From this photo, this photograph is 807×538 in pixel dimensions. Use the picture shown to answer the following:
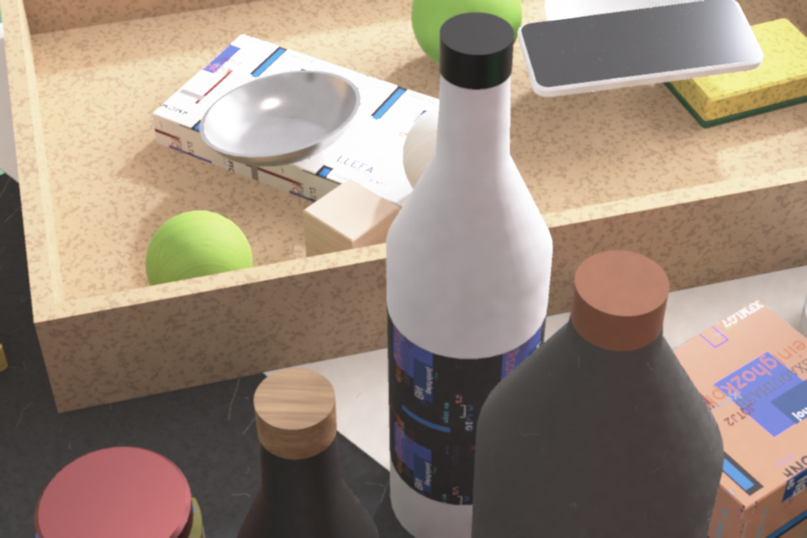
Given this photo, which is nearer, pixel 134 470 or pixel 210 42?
pixel 134 470

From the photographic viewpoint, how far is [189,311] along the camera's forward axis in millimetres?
788

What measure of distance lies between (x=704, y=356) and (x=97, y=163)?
1.502 ft

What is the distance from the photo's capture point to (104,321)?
77.7 cm

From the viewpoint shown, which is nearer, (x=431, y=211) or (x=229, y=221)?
(x=431, y=211)

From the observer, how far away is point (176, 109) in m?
0.974

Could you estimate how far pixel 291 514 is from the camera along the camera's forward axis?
21.37 inches

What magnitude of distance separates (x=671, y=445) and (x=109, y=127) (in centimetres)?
63.3

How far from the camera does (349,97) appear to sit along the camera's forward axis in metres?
0.938

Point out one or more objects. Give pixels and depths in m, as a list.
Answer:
- cube (347, 219): 0.867 m
- sponge (754, 86): 0.991 m

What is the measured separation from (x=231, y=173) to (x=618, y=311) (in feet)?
1.850

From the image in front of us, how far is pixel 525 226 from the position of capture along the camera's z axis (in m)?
0.617

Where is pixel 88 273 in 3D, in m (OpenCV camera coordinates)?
(-0.200, 0.003, 0.895)

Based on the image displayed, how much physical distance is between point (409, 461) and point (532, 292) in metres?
0.132

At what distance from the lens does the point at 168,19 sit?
1.101 m

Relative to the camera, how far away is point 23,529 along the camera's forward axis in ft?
2.487

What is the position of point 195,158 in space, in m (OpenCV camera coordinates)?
(-0.144, -0.077, 0.978)

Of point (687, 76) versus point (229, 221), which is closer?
point (229, 221)
